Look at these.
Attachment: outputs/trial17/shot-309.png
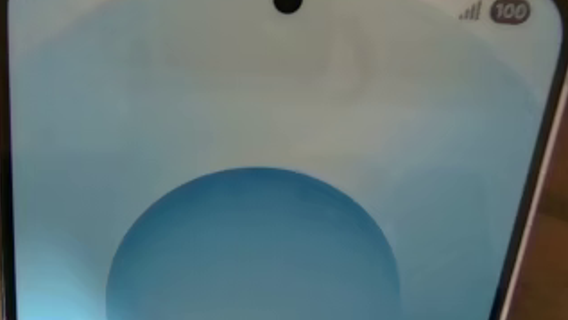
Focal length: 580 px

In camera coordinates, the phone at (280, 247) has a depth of 8.1 cm.
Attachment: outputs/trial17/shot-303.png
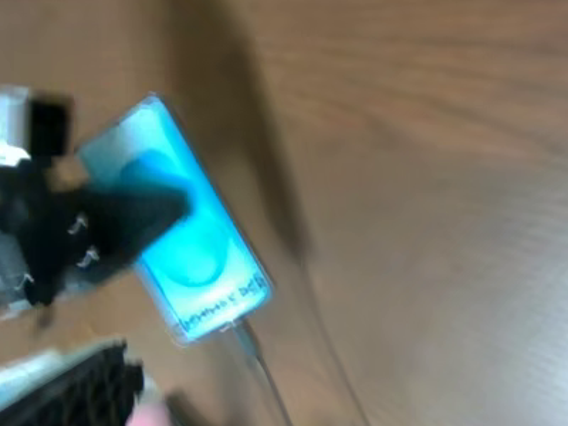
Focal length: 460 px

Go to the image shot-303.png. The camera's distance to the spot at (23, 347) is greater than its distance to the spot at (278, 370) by 54.0 cm.
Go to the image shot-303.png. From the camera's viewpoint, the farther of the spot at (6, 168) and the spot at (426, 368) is the spot at (6, 168).
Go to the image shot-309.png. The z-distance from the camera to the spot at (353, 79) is 7.9 cm.
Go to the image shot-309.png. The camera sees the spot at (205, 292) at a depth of 8.1 cm.
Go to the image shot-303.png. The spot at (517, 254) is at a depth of 18.0 cm.
